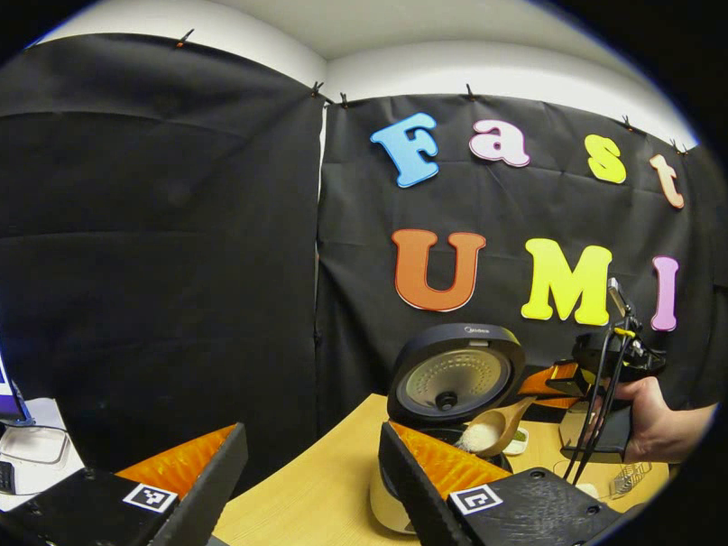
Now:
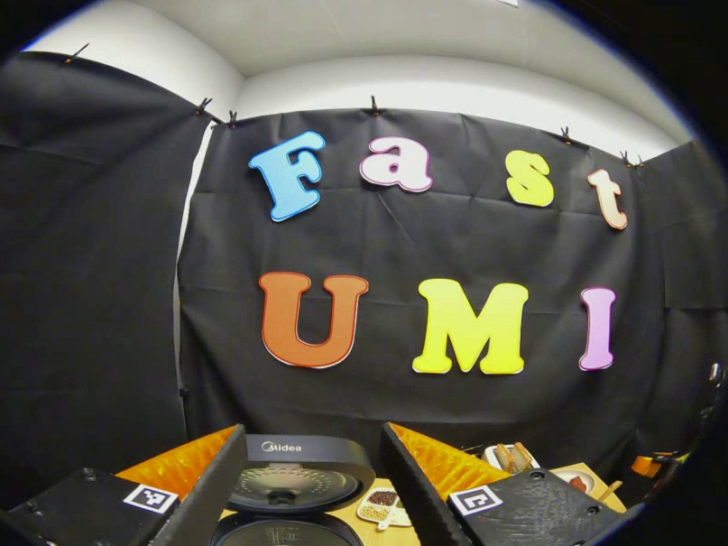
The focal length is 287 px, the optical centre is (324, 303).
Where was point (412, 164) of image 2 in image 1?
[512, 143]
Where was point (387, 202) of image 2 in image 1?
[495, 174]
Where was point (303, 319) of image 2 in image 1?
[431, 268]
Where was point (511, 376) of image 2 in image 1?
[599, 327]
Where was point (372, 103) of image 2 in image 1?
[467, 90]
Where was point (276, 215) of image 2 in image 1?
[402, 182]
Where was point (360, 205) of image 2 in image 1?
[473, 175]
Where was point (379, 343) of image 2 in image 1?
[494, 291]
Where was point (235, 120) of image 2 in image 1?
[347, 101]
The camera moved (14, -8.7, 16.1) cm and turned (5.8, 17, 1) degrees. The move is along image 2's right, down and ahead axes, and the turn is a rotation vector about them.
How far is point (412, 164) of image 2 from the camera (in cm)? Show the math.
In image 1: (512, 143)
Lens distortion: too large to triangulate
Depth by eye ~ 81.1 cm
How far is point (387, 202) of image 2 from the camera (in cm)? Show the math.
In image 1: (495, 174)
Lens distortion: too large to triangulate
Depth by eye ~ 82.5 cm
